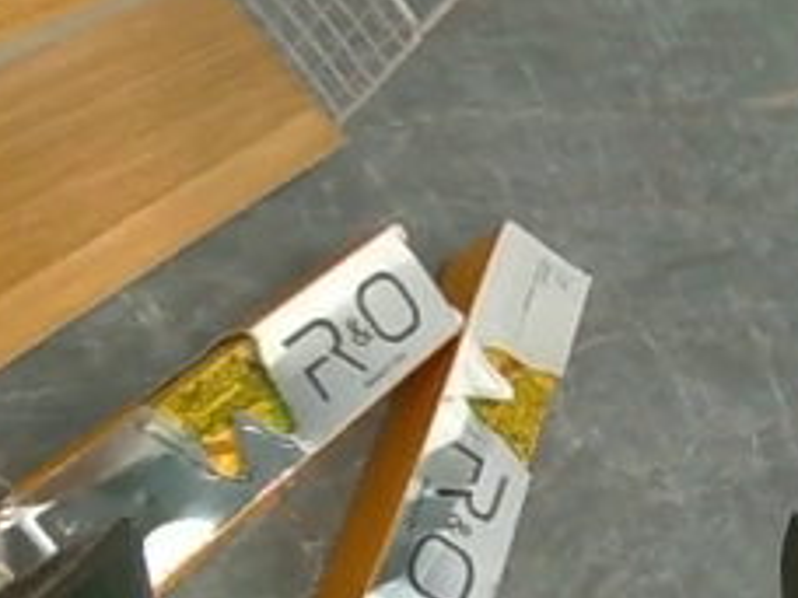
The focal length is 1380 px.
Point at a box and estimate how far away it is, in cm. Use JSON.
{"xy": [414, 568], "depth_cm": 46.8}
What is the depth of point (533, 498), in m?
0.567
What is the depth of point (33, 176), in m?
0.472
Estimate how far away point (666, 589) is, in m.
0.591
